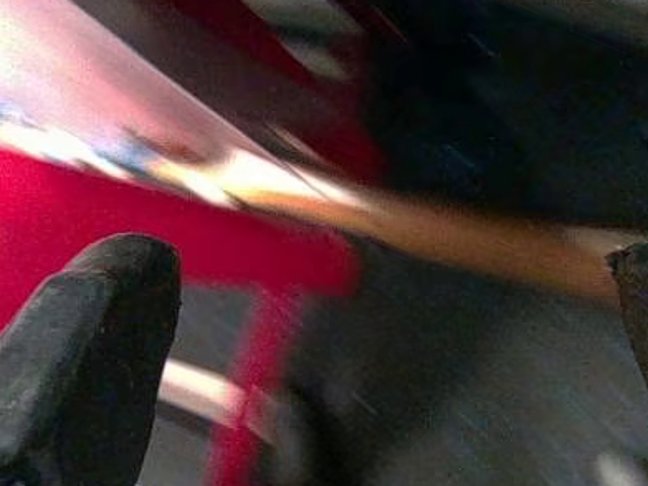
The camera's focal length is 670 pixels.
1. Tell me the distance from the viewpoint to point (43, 357). Give it in centimetres. Round it.
6
2. What depth does the camera see point (38, 233) at (centimetres)? Round it.
36
3. Distance of point (131, 309) from camera < 10 centimeters? Write 1 for yes and 0 for no.
1
4. For the log: distance between point (286, 306) and point (43, 357) (centimetres)? Round it.
54
5. Estimate depth: point (587, 402). Give it in centimetres. Round it.
61
